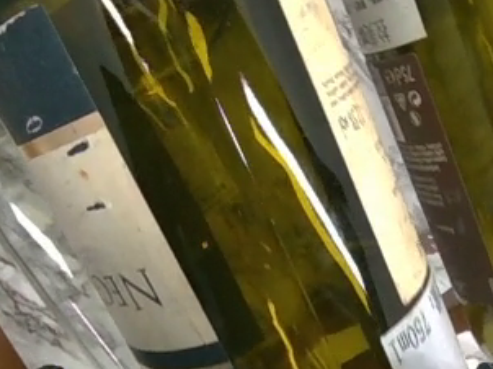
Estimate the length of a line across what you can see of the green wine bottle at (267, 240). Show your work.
Physical size: about 6.6 cm
Opposite edges: (112, 312), (395, 182)
Size in pixels = sqrt((395 - 112)^2 + (312 - 182)^2) = 311 px
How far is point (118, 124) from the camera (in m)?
0.13
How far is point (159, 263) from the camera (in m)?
0.14
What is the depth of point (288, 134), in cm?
13.4
